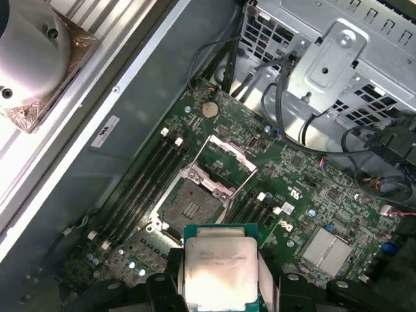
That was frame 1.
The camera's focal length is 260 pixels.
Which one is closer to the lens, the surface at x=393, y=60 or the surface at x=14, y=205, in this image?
surface at x=14, y=205
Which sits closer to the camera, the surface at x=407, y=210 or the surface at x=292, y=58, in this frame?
surface at x=292, y=58
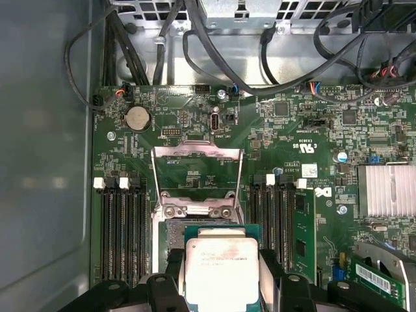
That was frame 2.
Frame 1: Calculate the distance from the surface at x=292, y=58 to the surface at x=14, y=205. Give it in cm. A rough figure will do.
27
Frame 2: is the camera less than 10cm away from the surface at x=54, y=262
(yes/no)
no
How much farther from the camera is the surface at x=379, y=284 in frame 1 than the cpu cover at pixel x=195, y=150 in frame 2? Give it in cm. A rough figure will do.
6
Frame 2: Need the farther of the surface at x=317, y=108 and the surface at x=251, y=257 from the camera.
surface at x=317, y=108
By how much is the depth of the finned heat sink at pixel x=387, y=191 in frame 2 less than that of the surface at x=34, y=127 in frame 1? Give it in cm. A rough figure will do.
14
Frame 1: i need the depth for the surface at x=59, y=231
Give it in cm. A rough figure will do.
26
